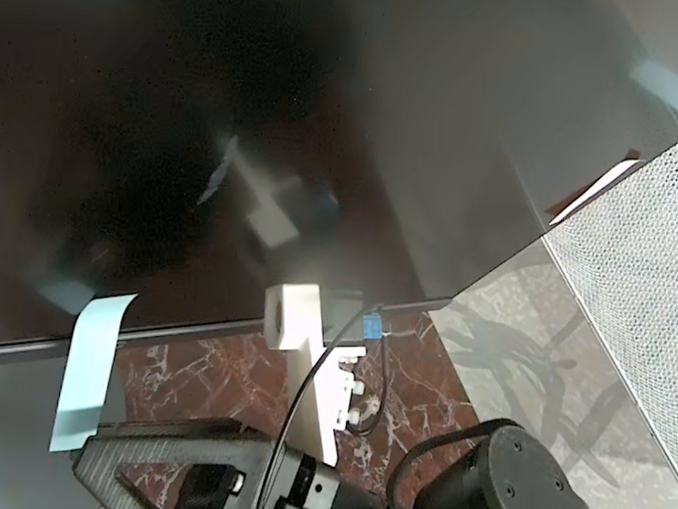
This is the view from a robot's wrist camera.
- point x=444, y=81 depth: 9.1 inches
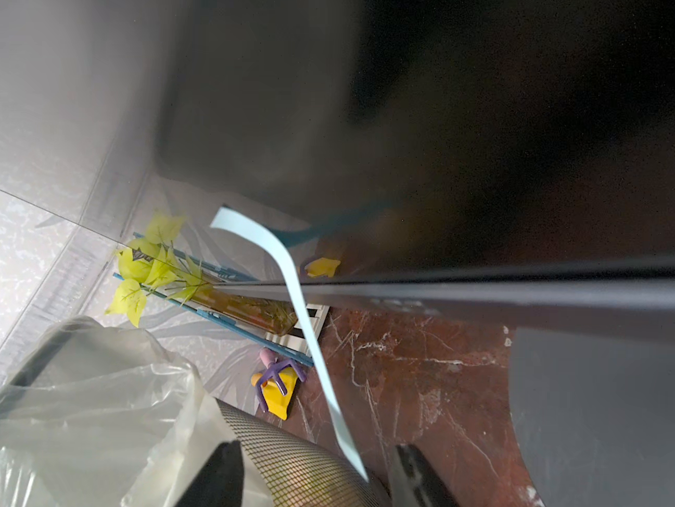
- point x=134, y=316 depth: 16.8 inches
